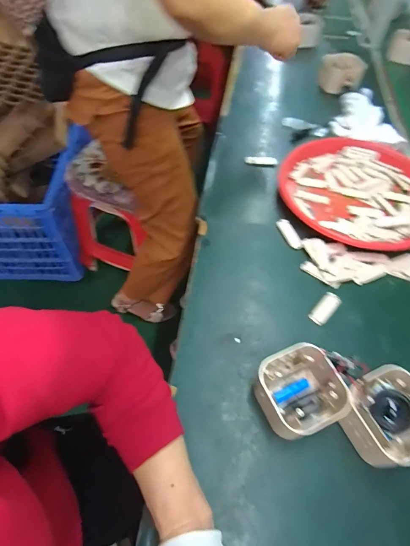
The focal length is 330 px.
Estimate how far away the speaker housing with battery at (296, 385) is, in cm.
39.3
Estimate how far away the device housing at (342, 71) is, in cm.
83.8
